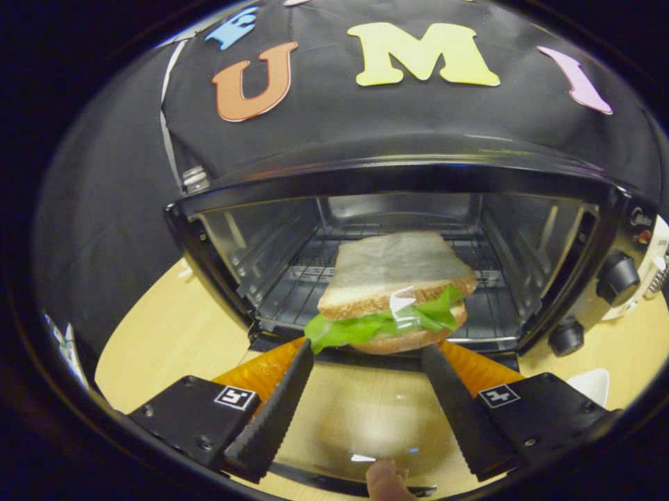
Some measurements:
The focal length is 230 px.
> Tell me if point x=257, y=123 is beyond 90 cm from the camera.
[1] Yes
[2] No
2
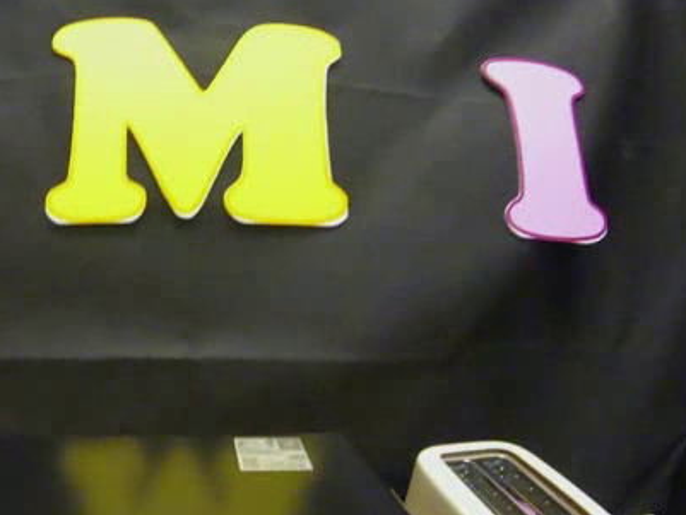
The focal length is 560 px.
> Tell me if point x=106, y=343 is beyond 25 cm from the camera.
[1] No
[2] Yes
2
